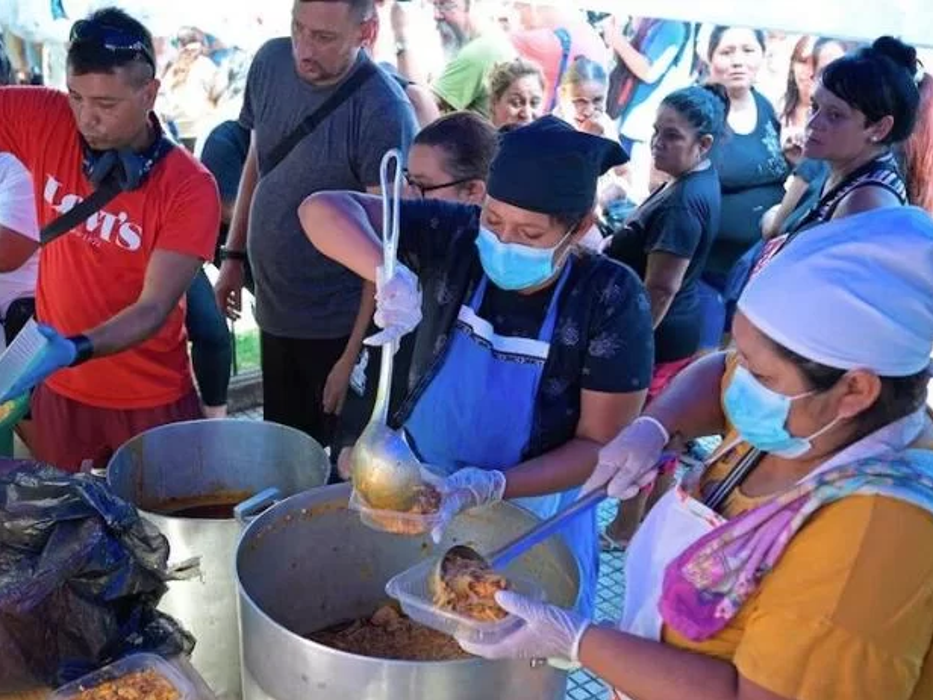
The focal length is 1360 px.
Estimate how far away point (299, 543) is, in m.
2.17
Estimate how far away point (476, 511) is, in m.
2.18
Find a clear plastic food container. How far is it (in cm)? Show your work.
Position in the image: (453, 621)
Opposite edges: (386, 591), (521, 620)
Apparent span = √((521 − 386)² + (620 − 591)²) = 138 px
Actual span ≈ 19.2 cm
Distance = focal length × actual span ÷ apparent span = 1360 × 19.2 ÷ 138 = 189.2 cm
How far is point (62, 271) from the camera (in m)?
2.85
